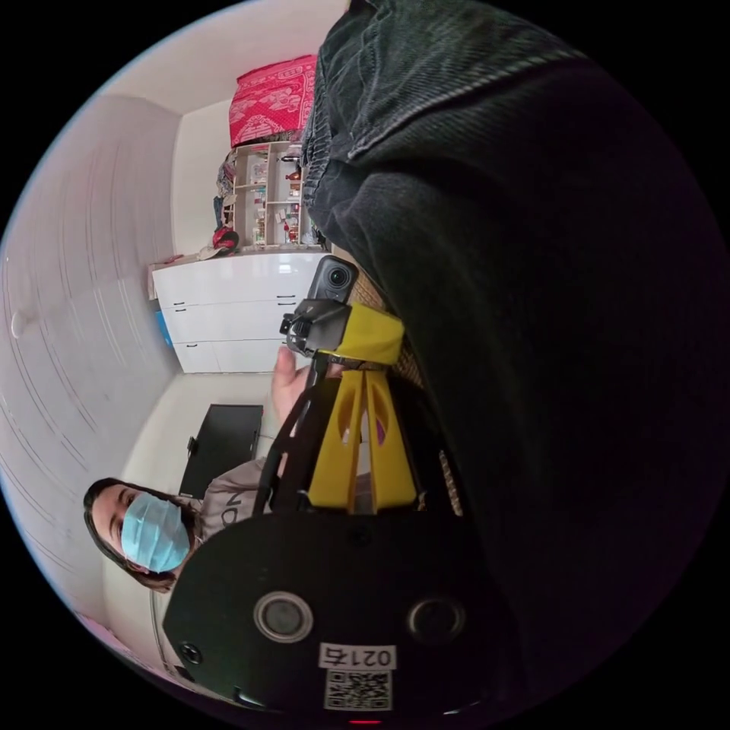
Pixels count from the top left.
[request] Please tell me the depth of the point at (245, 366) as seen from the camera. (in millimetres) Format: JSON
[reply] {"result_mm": 2578}
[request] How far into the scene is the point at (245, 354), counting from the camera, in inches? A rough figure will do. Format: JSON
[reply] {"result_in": 98}
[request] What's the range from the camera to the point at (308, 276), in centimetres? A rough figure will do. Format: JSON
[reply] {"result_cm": 215}
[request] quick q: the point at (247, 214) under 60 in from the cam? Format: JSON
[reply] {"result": false}
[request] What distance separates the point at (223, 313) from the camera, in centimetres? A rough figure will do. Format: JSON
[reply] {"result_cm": 215}
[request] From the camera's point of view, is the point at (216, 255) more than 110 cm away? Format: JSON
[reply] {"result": true}
